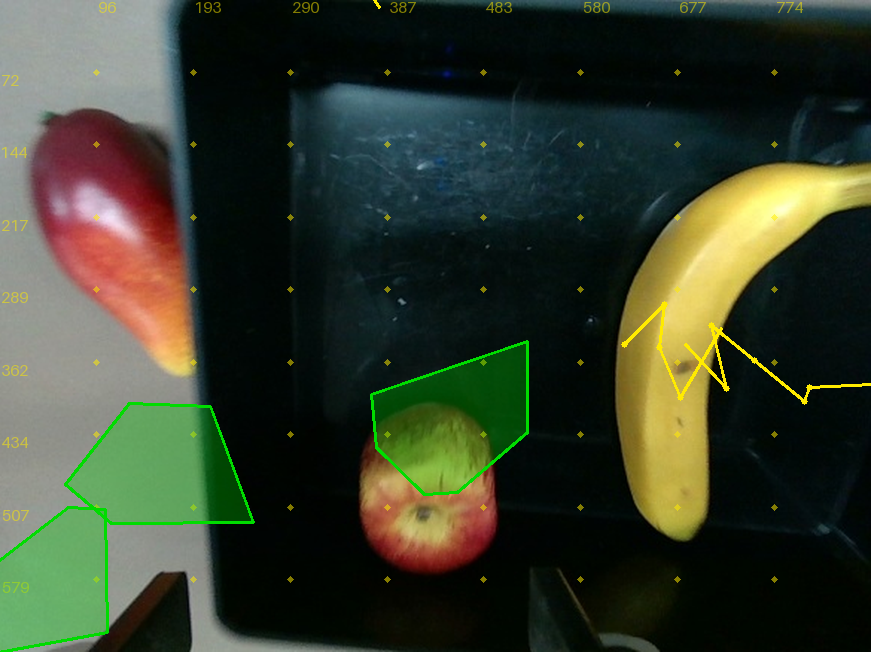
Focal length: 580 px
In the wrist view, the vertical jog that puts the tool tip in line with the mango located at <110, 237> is 10.7 centimeters up.
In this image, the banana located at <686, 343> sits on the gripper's right.
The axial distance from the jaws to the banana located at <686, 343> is 8.9 centimeters.
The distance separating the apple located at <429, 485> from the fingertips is 9.0 centimeters.
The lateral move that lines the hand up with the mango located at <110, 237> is 10.6 centimeters to the left.
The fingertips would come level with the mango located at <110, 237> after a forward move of 7.6 centimeters.
